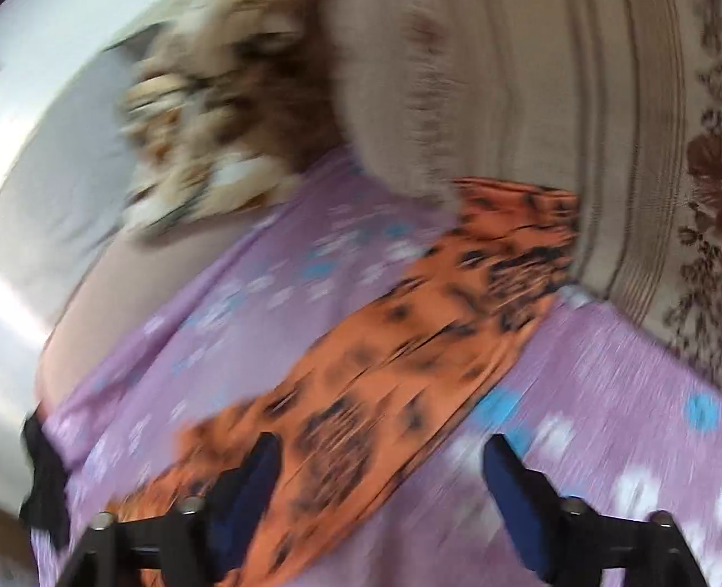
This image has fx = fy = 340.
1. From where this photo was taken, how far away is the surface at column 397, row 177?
14.5 inches.
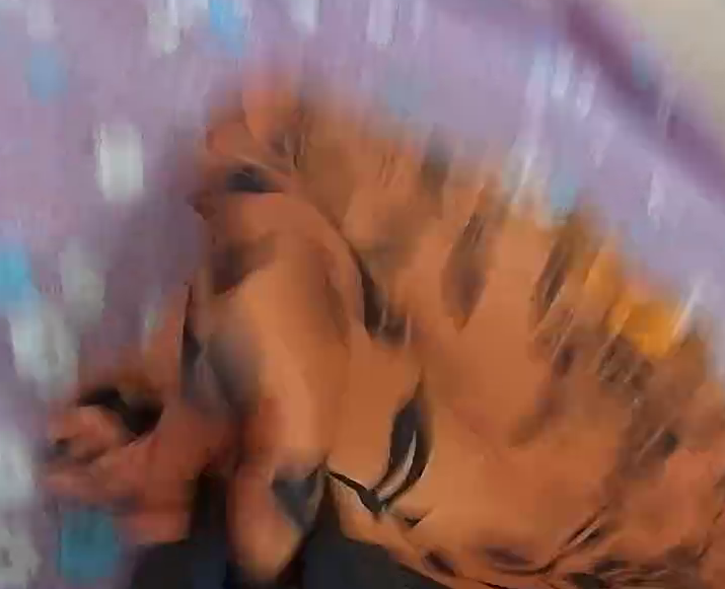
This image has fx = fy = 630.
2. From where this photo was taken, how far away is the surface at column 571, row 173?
17.5 inches.
